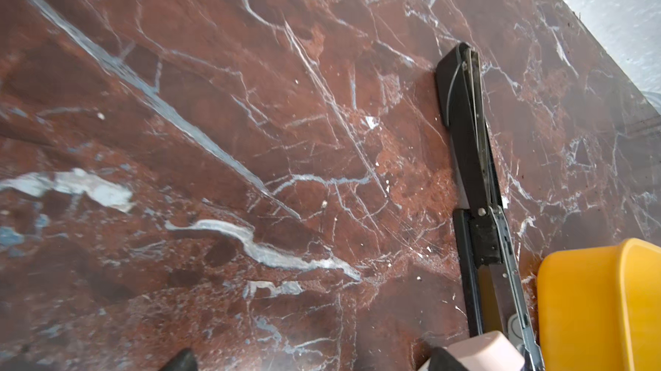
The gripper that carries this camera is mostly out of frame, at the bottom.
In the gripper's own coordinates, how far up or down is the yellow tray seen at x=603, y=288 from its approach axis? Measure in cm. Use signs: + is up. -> -5.6
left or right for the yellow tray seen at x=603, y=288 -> right
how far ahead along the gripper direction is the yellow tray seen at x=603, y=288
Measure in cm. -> 10.1
